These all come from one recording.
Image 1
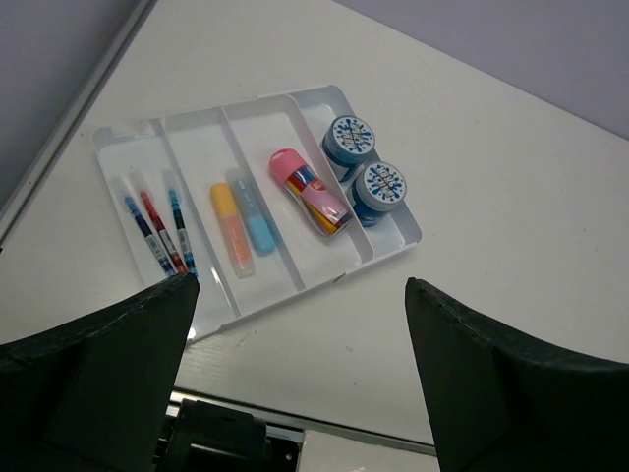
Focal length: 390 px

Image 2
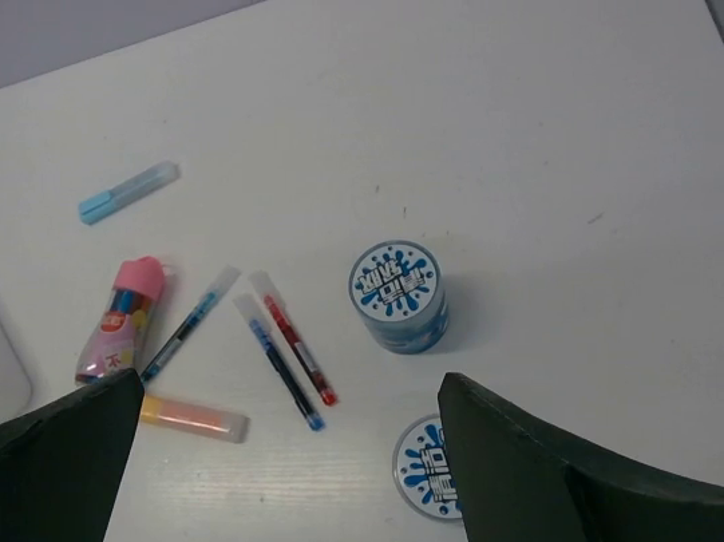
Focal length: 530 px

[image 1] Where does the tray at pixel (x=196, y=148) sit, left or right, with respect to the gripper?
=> Left, judging by the image.
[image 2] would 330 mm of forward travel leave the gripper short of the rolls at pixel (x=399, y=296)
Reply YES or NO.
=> NO
